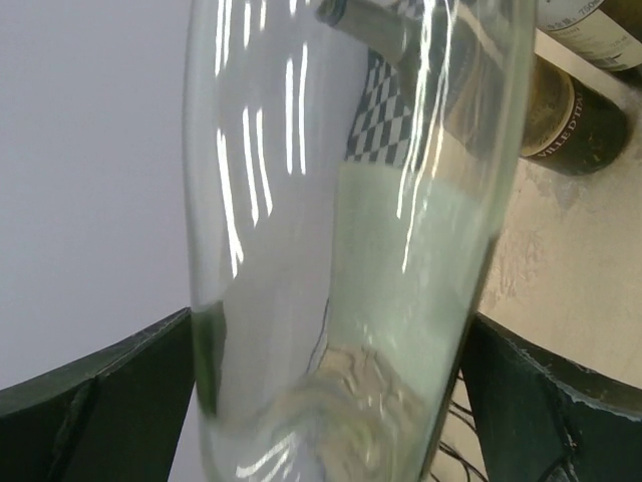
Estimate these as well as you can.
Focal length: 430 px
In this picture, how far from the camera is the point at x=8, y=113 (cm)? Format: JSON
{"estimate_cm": 59.9}
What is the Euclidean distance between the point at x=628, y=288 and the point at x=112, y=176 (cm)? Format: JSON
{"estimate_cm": 65.7}
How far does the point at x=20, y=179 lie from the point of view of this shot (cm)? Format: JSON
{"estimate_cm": 61.0}
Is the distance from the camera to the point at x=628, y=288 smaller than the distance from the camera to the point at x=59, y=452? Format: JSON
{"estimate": false}
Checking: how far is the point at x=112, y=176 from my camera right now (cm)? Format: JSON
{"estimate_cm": 65.5}
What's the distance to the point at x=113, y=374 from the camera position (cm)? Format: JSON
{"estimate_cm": 9.4}
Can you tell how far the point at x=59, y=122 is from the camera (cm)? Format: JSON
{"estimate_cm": 62.3}
